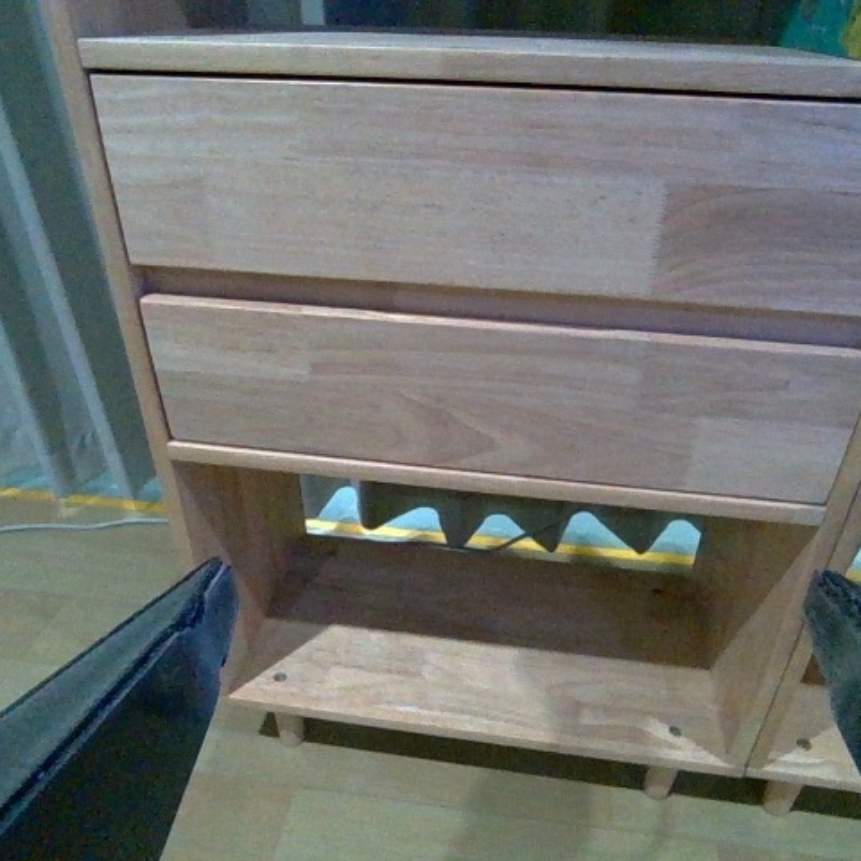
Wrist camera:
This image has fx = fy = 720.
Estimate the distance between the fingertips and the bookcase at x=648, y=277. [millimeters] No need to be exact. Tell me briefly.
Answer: 416 mm, roughly.
